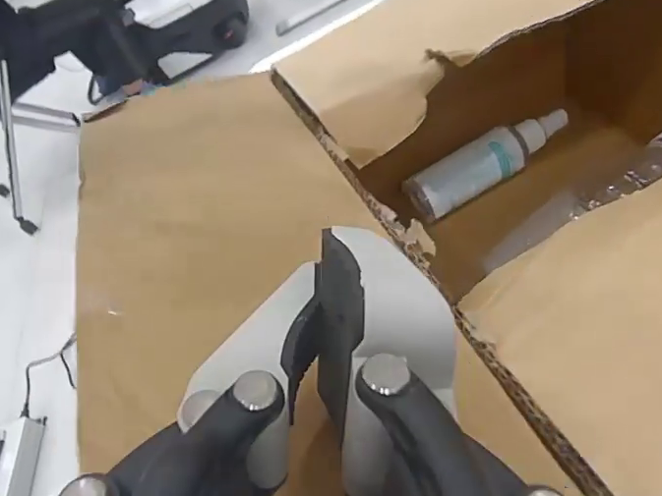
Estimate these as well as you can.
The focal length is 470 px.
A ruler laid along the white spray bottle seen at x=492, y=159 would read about 6 inches.
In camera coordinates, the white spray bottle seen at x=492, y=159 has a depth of 14 inches.
